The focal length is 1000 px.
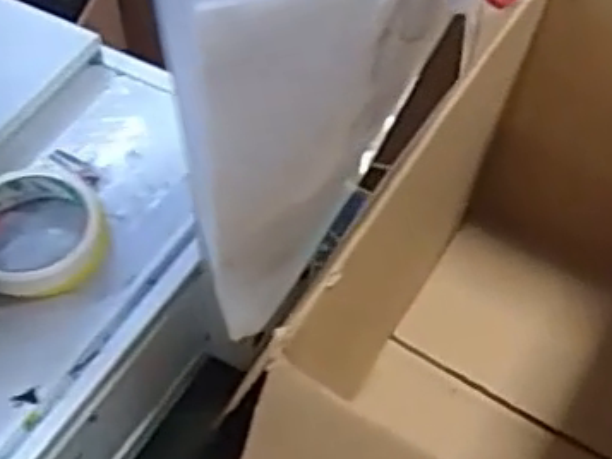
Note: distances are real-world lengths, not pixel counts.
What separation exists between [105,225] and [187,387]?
152mm

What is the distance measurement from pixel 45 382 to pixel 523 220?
557 mm

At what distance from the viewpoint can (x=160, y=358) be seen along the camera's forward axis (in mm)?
699

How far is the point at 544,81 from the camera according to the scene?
0.908m

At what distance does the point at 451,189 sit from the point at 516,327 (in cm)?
22.8

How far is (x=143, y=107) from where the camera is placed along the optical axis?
74.7 centimetres

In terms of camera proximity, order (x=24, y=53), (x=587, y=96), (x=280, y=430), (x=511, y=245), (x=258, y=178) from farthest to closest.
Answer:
(x=511, y=245), (x=587, y=96), (x=24, y=53), (x=280, y=430), (x=258, y=178)

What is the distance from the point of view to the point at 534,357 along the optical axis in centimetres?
98.2

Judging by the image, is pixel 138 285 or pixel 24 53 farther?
pixel 24 53

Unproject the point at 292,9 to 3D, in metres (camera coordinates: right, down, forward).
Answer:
(-0.006, -0.089, 0.401)

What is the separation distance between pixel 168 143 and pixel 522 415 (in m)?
0.417

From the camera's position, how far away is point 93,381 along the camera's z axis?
1.978 feet

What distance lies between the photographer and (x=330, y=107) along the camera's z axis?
1.565ft

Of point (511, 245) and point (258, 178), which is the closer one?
point (258, 178)

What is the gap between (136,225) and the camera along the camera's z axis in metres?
0.674

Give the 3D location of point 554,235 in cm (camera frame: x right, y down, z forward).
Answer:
(23.9, 0.6, 97.6)

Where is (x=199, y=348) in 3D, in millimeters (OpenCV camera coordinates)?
(-79, 88, 732)

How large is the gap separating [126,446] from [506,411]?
0.382 metres

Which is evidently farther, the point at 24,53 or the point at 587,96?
the point at 587,96

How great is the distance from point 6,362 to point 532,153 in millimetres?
555

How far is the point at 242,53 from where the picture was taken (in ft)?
1.384

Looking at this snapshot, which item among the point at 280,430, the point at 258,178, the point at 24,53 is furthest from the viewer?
the point at 24,53

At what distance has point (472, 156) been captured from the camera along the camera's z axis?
33.12 inches
